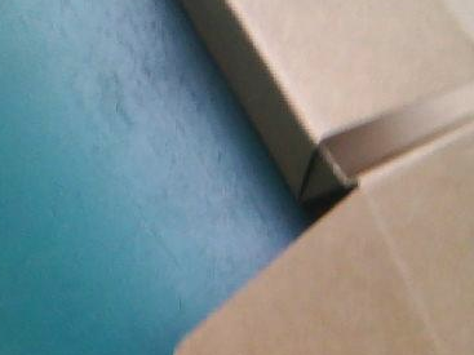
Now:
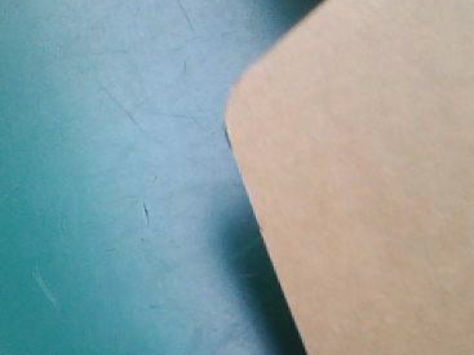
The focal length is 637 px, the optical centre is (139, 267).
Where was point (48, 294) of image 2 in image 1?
out of view
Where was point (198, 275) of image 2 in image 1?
out of view
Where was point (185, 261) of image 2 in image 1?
out of view
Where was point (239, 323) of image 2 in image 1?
out of view
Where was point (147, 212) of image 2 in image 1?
out of view
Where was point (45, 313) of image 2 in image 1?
out of view
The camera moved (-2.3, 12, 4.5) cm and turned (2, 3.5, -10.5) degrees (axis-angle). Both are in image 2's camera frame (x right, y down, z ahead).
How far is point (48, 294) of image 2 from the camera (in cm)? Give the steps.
Match in image 1: out of view, so can't triangulate
Depth ≈ 27.2 cm
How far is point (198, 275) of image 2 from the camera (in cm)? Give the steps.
Match in image 1: out of view, so can't triangulate
Depth ≈ 26.9 cm
